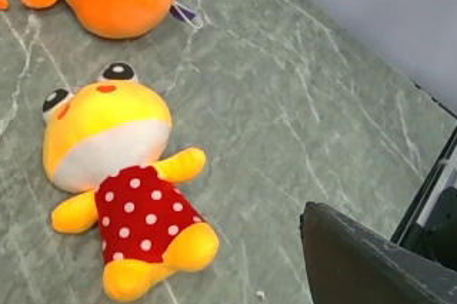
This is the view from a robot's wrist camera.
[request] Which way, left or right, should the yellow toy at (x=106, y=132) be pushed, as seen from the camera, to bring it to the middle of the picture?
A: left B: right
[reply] B: right
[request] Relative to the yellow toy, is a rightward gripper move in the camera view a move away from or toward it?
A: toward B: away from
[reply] B: away from
